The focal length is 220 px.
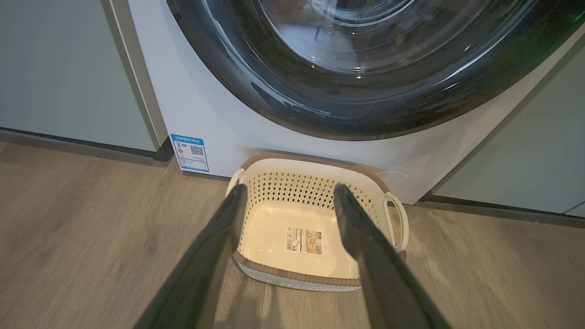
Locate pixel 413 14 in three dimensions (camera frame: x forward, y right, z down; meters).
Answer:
(0.265, 0.149, -0.177)

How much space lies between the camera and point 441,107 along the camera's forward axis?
303 mm

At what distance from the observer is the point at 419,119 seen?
31.9 cm

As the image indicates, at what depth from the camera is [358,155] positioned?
1.448 feet

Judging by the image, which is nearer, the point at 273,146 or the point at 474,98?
the point at 474,98

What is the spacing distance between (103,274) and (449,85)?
64.7 cm

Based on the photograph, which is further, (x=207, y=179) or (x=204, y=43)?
(x=207, y=179)

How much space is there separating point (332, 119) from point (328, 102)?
0.026 metres

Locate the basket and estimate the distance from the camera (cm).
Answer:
[296, 274], 30.6 cm

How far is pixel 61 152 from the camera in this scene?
56.6 cm

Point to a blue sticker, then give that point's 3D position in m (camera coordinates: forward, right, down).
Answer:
[189,153], at (0.488, -0.224, -0.012)

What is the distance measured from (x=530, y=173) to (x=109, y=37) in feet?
2.623

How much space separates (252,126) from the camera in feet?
1.345

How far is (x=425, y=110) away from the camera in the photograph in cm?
31.1

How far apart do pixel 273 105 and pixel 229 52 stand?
9.1 cm

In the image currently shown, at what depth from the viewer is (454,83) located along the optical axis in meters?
0.283

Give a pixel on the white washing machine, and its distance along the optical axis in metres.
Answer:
(205, 104), 0.382 metres

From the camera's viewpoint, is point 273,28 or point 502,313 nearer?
point 273,28

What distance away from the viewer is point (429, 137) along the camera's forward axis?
0.391 metres

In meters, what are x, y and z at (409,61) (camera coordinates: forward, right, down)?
(0.299, 0.161, -0.133)
